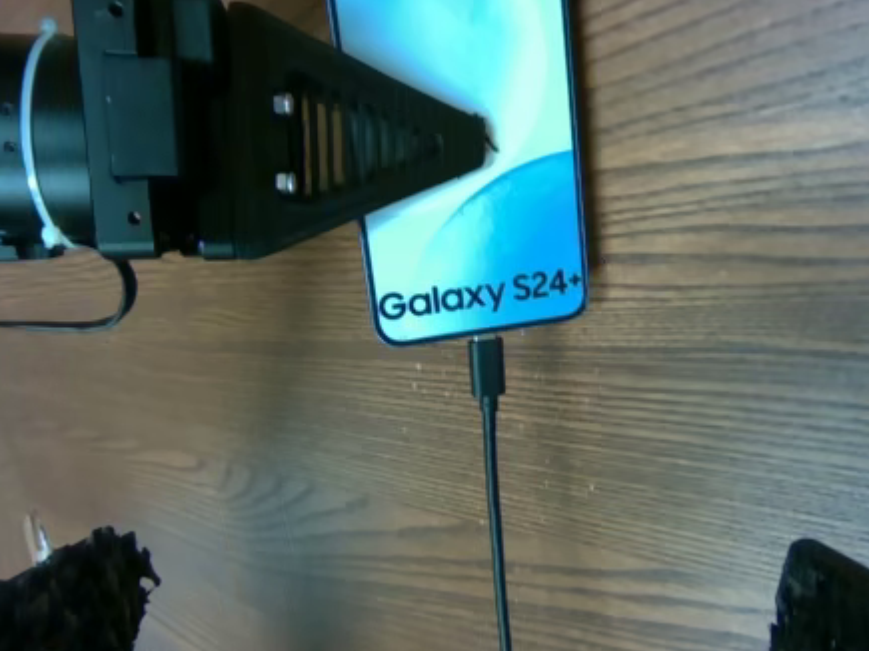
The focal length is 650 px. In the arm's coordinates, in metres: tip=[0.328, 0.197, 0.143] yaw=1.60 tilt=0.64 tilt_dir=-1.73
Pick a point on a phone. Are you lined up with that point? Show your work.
Phone: at (476, 246)
Where the gripper would land if lowered straight down: (746, 325)
Error right in the image ≈ -0.076 m
Error up in the image ≈ 0.023 m
Image right, in the arm's axes = (cos(yaw), sin(yaw)) = (cos(1.60), sin(1.60)) = (-0.029, 1.000)
Image up, in the arm's axes = (-sin(yaw), cos(yaw)) = (-1.000, -0.029)
Move = error right × image right + error up × image up = -0.076 × (-0.029, 1.000) + 0.023 × (-1.000, -0.029) = (-0.021, -0.077) m
Goal = tip + move = (0.328, 0.197) + (-0.021, -0.077) = (0.307, 0.120) m
Distance to move = √((-0.021)² + (-0.077)²) = 0.080 m
Lined up (within 0.02 m)? 0.080 ≥ 0.02, so no
